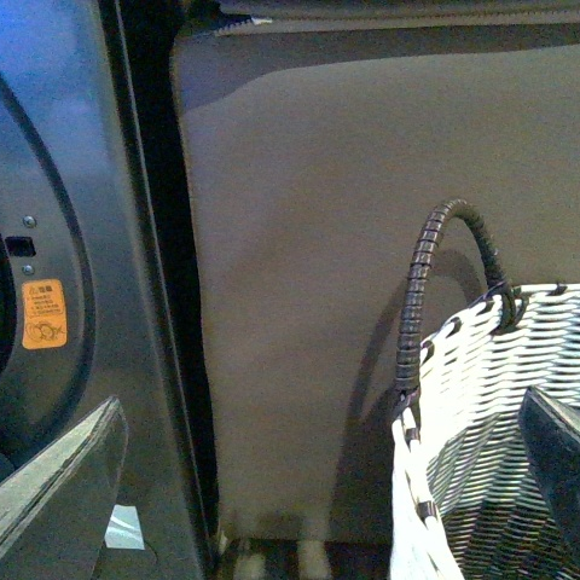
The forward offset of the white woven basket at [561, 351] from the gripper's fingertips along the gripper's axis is 0.214 m.
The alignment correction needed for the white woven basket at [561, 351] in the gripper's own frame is 0.208 m to the right and 0.145 m down.
